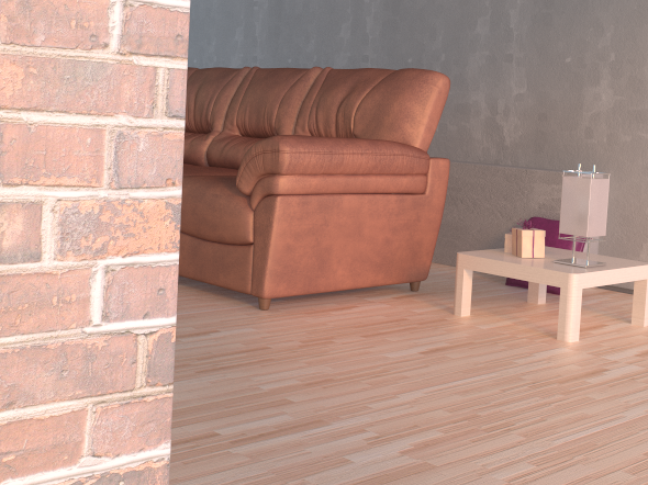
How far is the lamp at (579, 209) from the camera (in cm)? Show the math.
Edges: (580, 165), (573, 266)
Actual size ≈ 37.4 cm
Size in the image = √((580 - 573)² + (266 - 165)²) = 101 px
Focal length ≈ 970 px
Depth = focal length · actual size / size in the image = 970 · 37.4 / 101 = 359.2 cm
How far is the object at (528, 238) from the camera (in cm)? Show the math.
Edges: (528, 222), (528, 258)
Actual size ≈ 13.8 cm
Size in the image = 258 - 222 = 36 px
Depth = focal length · actual size / size in the image = 970 · 13.8 / 36 = 371.8 cm
